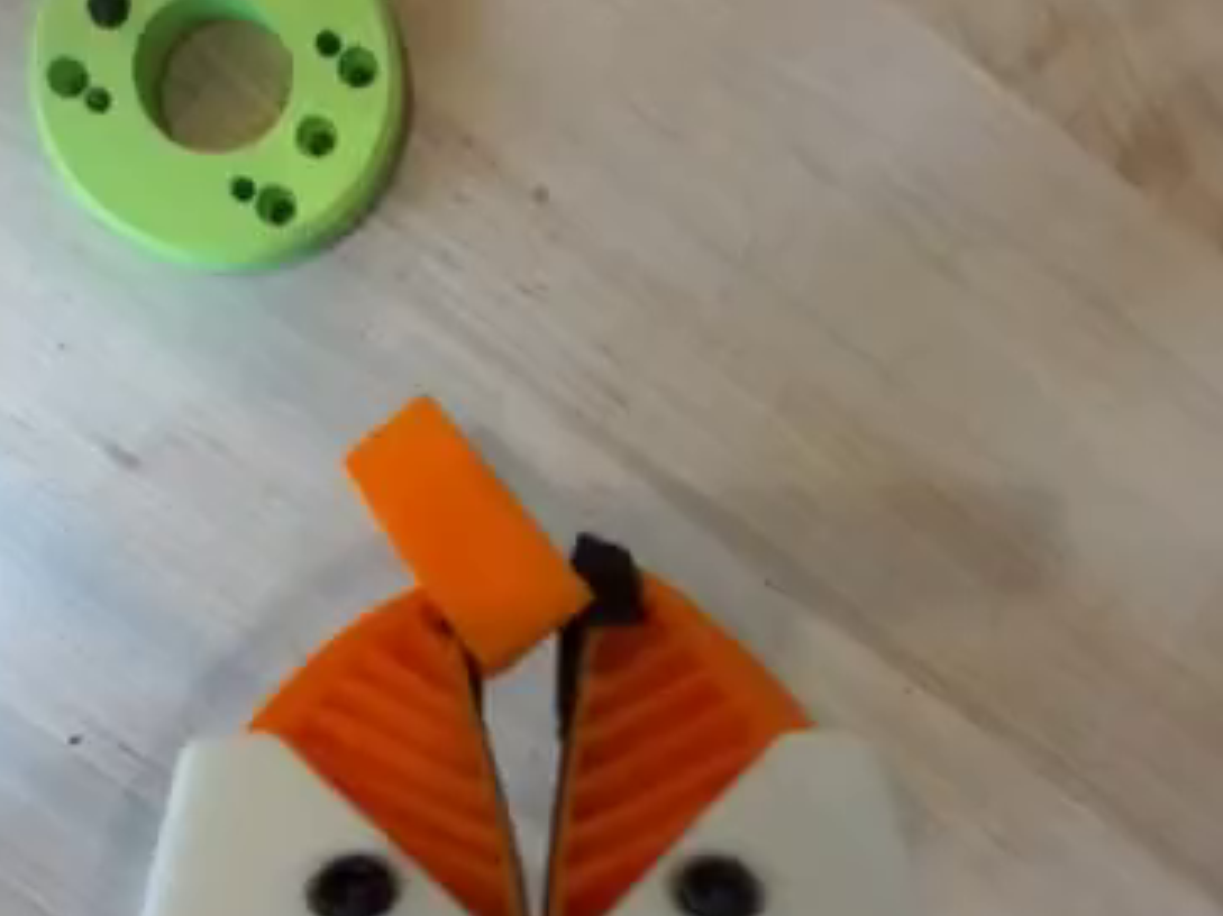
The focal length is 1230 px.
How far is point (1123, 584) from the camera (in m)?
0.35
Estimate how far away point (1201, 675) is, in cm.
35.0
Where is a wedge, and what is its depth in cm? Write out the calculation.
Pixel: (466, 543)
Edges: (412, 572), (511, 491)
Span in the image = √((511 − 412)² + (572 − 491)²) = 128 px
Physical span ≈ 2.0 cm
Distance from the camera = focal length × physical span ÷ span in the image = 1230 × 2.0 ÷ 128 = 19.2 cm
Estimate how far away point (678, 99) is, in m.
0.34
